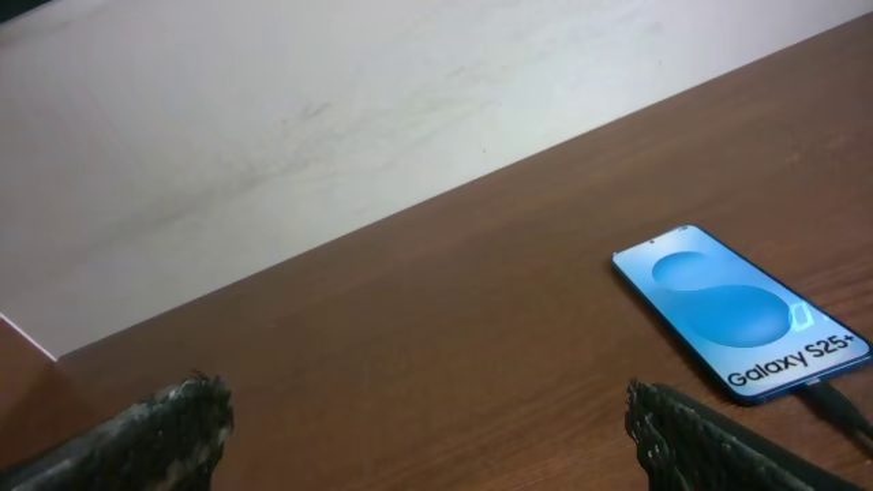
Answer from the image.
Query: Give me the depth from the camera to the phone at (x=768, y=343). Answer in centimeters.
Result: 25.4 centimeters
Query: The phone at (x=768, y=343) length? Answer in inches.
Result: 6.1 inches
